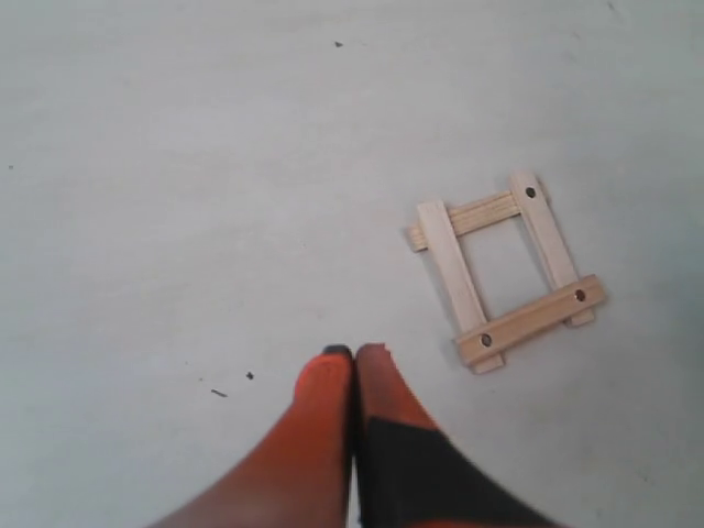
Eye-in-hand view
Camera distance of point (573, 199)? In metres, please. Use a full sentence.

The depth of point (573, 199) is 0.389 metres.

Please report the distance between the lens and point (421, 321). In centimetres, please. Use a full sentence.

The camera is separated from point (421, 321) by 32.9 centimetres.

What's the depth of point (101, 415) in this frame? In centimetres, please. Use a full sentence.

The camera is separated from point (101, 415) by 27.2 centimetres.

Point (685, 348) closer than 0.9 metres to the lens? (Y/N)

Y

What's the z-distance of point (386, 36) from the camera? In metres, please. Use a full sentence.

The distance from the camera to point (386, 36) is 0.407 metres.

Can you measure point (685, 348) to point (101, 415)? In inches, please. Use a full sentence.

The straight-line distance between point (685, 348) and point (101, 415) is 14.1 inches.

